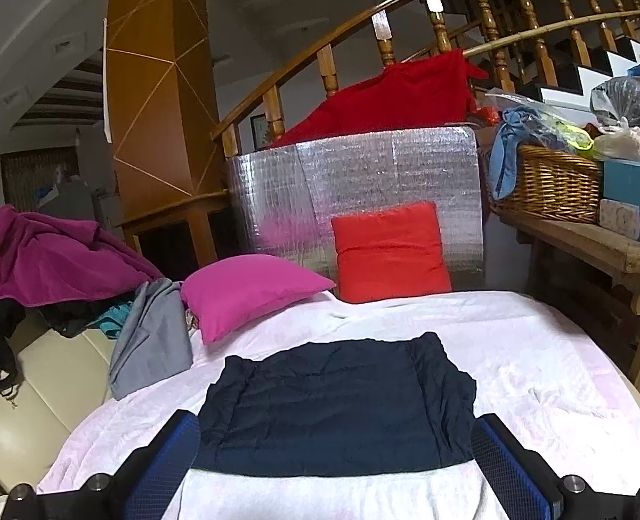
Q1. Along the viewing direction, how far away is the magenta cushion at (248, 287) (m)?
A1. 0.868 m.

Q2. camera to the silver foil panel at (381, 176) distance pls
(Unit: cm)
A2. 123.0 cm.

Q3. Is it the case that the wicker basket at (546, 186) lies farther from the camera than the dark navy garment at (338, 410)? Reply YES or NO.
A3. YES.

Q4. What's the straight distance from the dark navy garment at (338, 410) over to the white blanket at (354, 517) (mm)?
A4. 187 mm.

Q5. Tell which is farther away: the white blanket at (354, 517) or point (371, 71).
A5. Point (371, 71).

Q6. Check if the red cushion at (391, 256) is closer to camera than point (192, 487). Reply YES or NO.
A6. NO.

